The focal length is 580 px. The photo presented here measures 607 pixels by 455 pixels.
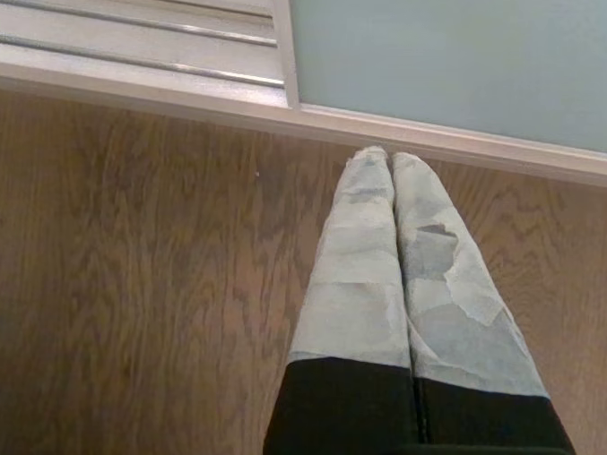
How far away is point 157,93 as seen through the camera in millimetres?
599

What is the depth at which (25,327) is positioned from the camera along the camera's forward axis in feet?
2.121

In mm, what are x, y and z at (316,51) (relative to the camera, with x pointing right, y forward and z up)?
(10, 414, 129)

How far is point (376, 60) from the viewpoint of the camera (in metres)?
0.414

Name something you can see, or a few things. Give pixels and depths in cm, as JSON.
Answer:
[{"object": "sliding wardrobe door", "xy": [564, 9], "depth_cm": 29.4}]

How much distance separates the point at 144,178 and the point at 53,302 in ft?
0.549

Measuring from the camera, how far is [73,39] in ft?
1.947

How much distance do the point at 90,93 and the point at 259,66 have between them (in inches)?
7.87

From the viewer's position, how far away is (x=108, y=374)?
0.643 meters

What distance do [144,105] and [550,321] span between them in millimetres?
519

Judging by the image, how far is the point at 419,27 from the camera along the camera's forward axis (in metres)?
0.347

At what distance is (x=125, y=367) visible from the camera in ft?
2.111

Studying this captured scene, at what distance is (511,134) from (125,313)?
45.0cm

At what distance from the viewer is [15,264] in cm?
65.1

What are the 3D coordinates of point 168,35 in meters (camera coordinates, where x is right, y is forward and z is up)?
(-0.139, 0.593, 0.199)
